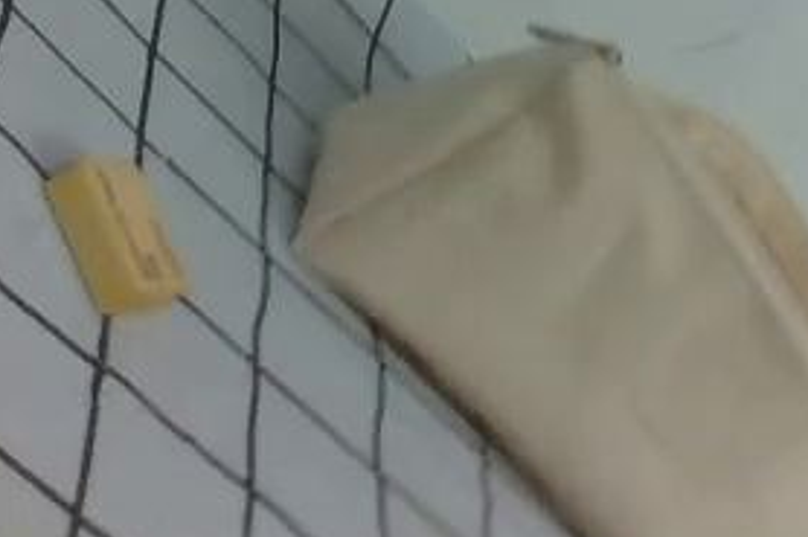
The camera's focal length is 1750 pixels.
**Question:** how long the eraser is?
(A) 0.022 metres
(B) 0.038 metres
**Answer:** (B)

**Question:** I'd like to know the width of the eraser.
(A) 0.043 metres
(B) 0.136 metres
(C) 0.076 metres
(D) 0.024 metres
**Answer:** (D)

**Question:** From where this photo was taken, how far away is the eraser?
(A) 0.395 metres
(B) 0.809 metres
(C) 0.192 metres
(D) 0.094 metres
**Answer:** (A)

